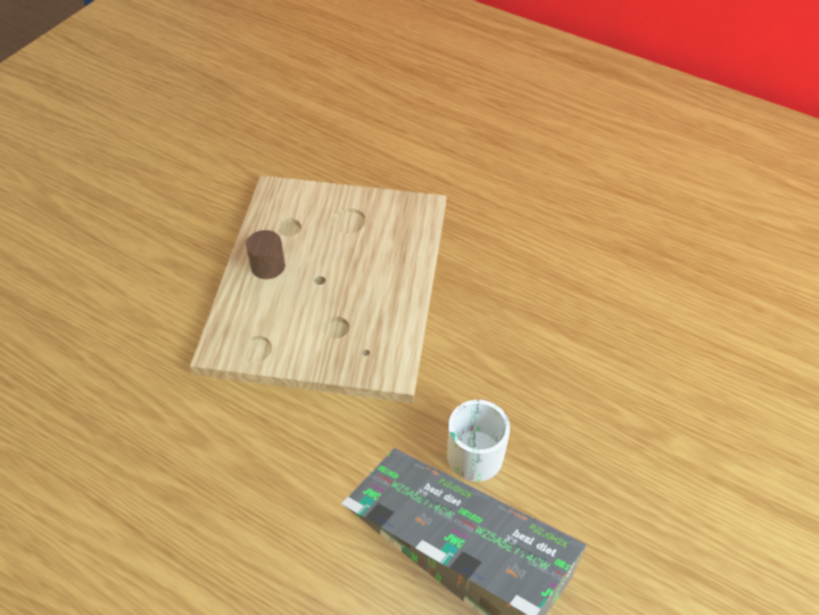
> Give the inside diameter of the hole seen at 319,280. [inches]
0.4 inches.
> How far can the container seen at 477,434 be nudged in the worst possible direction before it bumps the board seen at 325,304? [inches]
1.6 inches.
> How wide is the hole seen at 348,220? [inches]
1.2 inches.
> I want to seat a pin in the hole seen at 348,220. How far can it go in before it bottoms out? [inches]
0.2 inches.
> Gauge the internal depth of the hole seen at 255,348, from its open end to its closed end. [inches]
0.2 inches.
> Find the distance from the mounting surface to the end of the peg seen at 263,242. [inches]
1.1 inches.
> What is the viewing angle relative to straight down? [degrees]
38°.
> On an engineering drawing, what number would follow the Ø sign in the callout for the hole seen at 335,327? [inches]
0.8 inches.
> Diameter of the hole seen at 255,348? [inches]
1.0 inches.
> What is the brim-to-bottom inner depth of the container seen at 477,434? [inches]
1.4 inches.
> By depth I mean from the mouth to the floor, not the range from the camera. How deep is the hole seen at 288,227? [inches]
0.3 inches.
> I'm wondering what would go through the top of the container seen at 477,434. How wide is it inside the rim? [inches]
1.4 inches.
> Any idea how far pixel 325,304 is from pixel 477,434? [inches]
6.2 inches.
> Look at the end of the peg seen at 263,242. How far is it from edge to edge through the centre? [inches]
1.1 inches.
